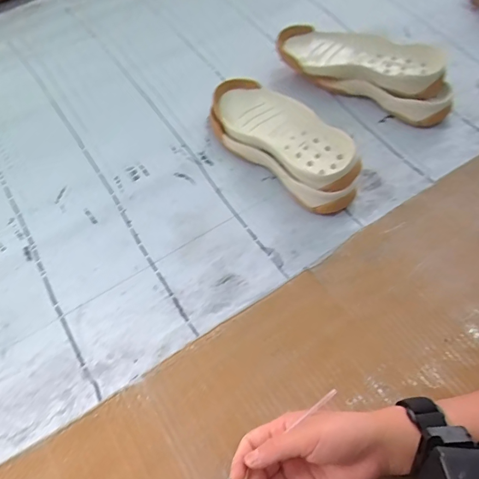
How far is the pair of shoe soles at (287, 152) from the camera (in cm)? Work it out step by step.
Opposite edges: (215, 88), (355, 194)
Physical size ≈ 24.0 cm
Size in pixels = √((355 − 215)² + (194 − 88)²) = 176 px
Focal length ≈ 400 px
Depth = focal length × physical size ÷ size in pixels = 400 × 24.0 ÷ 176 = 54.5 cm
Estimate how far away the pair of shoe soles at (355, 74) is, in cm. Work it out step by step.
Opposite edges: (276, 38), (452, 97)
Physical size ≈ 27.5 cm
Size in pixels = √((452 − 276)² + (97 − 38)²) = 186 px
Depth = focal length × physical size ÷ size in pixels = 400 × 27.5 ÷ 186 = 59.1 cm
